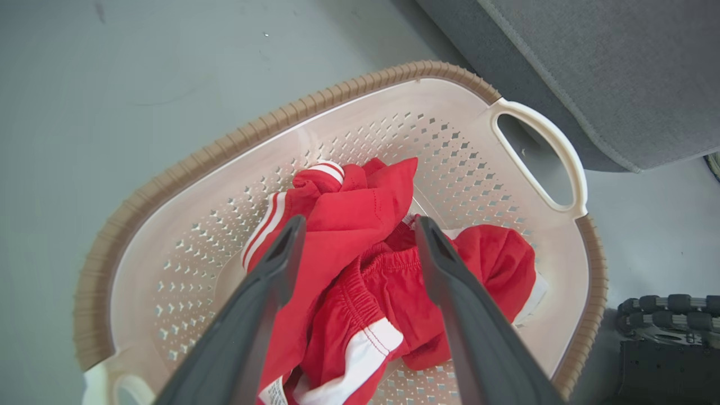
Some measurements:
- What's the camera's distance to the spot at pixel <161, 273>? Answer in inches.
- I'd estimate 6.1 inches.
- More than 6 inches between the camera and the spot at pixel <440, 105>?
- Yes
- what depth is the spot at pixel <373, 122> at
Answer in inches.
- That's 9.7 inches.
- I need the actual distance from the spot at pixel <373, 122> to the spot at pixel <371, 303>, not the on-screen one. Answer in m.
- I get 0.159 metres.
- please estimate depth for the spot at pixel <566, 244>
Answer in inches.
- 8.8 inches from the camera.
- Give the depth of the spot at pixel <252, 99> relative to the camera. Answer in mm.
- Estimated at 331 millimetres.
